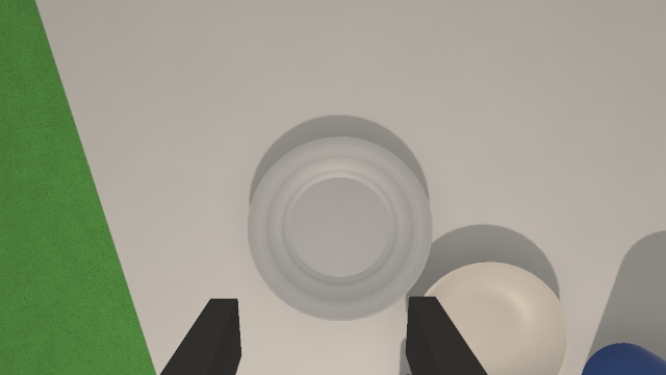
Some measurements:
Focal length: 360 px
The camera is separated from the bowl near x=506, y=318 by thirty-two centimetres.
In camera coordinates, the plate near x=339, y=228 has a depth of thirty-two centimetres.
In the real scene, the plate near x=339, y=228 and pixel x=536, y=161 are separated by eighteen centimetres, point to point.
